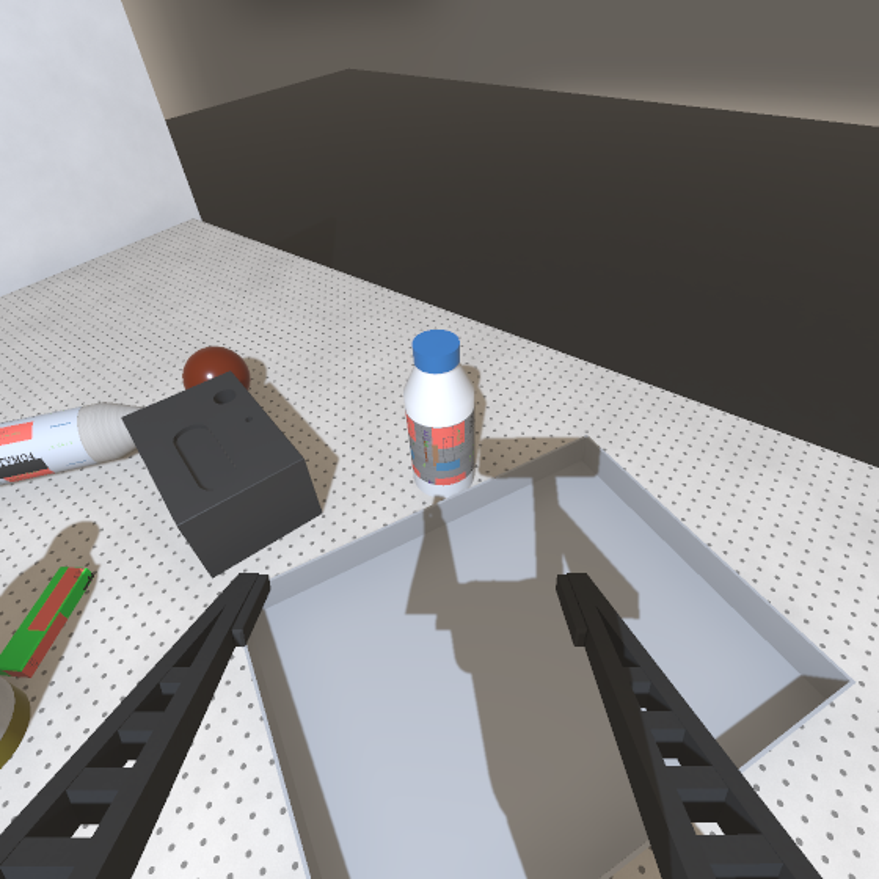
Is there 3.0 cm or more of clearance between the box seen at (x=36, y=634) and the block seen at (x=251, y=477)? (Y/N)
Y

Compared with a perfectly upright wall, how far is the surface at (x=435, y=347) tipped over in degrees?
89 degrees

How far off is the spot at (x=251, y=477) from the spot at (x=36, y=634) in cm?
15.9 cm

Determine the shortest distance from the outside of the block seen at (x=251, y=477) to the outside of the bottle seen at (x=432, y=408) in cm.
7.4 cm

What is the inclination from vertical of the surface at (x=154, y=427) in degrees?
90 degrees

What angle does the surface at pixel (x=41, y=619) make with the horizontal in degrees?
1 degree

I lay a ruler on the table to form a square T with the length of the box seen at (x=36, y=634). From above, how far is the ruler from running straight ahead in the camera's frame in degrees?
85 degrees

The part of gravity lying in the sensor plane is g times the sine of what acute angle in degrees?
45 degrees

